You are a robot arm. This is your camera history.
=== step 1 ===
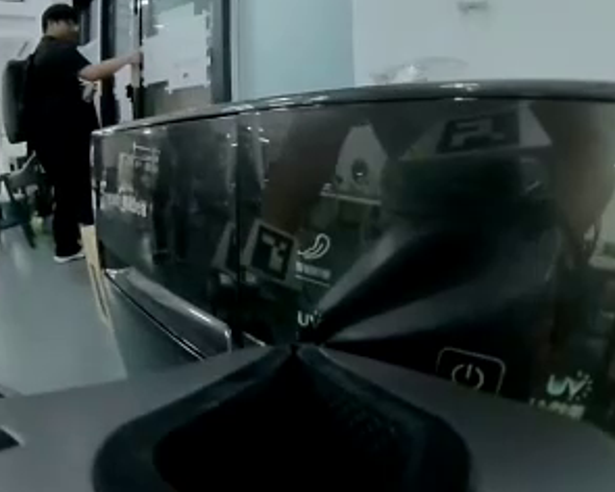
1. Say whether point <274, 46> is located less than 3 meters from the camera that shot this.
yes
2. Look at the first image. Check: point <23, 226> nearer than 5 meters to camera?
yes
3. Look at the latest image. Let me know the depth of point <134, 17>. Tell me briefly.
Around 1.87 meters.
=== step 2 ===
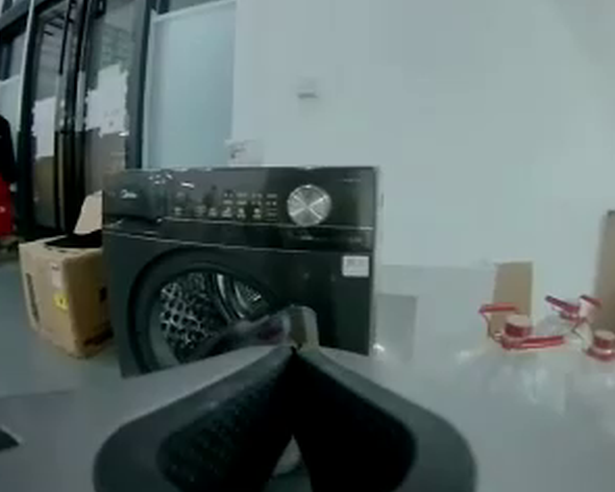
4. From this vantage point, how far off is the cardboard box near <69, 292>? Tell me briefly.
Somewhere near 1.22 meters.
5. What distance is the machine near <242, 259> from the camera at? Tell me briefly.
Around 0.55 meters.
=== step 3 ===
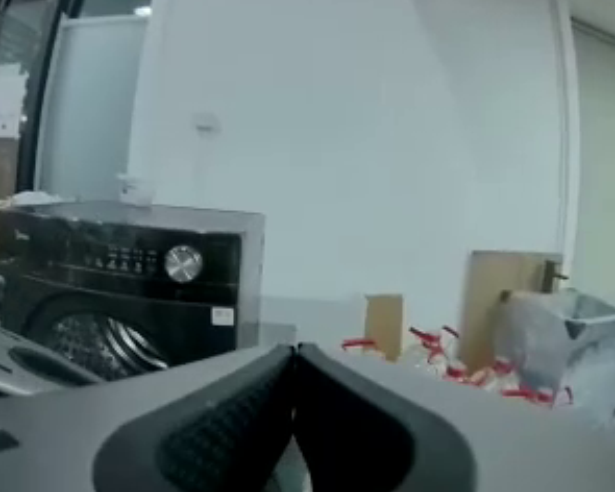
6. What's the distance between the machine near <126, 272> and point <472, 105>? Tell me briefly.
approx 1.67 meters
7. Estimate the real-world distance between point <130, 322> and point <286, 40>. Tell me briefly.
Approximately 1.39 meters.
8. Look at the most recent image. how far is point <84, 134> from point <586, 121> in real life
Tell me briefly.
Roughly 3.34 meters.
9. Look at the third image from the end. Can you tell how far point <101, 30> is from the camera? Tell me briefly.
Depth: 2.21 meters.
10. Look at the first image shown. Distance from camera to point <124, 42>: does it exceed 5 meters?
no
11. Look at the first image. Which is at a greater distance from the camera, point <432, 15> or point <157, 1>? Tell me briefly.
Point <157, 1>, it's more distant.
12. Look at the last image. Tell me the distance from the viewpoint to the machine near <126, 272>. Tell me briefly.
Depth: 0.56 meters.
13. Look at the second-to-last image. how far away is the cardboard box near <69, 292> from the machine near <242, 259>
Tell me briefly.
1.17 meters
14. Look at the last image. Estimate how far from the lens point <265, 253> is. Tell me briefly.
Its depth is about 1.51 meters.
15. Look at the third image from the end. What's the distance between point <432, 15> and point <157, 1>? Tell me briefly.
It's about 2.16 meters.
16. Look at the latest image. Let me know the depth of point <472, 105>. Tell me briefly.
It's 1.42 meters away.
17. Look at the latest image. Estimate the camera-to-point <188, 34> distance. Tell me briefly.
Roughly 1.30 meters from the viewpoint.
